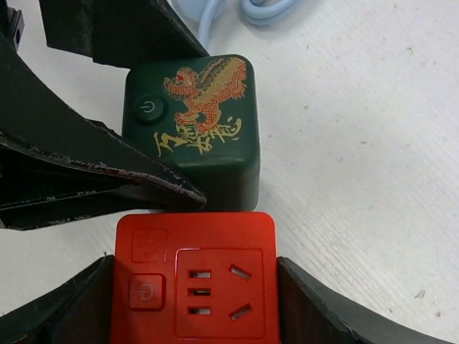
How far is the dark green cube adapter seen at 190,110 in front of your fingers, counting only the direction they point?
Answer:
Approx. 0.051 metres.
How much space is there between your fingertips and the red cube socket adapter seen at 195,317?
Answer:
Approx. 0.023 metres.
